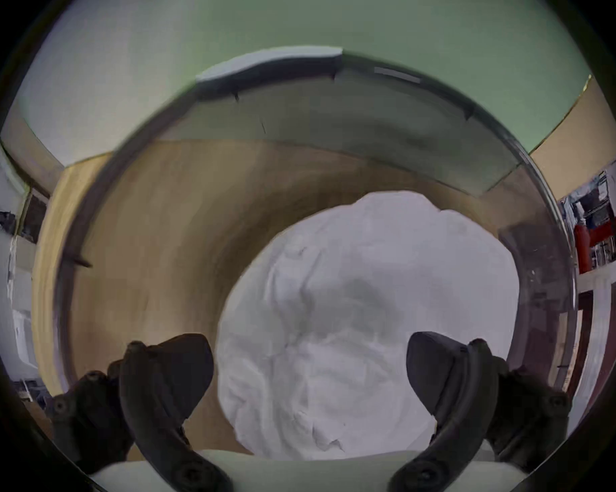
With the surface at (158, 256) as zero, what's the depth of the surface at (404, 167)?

Close to 4.1 centimeters.

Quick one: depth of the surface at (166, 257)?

Close to 18.3 centimeters.

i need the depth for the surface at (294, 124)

Looks like 21.1 centimeters.

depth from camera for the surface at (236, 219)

The camera is 19.7 centimeters from the surface at (236, 219).

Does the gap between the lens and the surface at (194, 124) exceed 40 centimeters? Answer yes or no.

no

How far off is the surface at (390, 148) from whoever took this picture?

I'd say 22.6 centimeters.

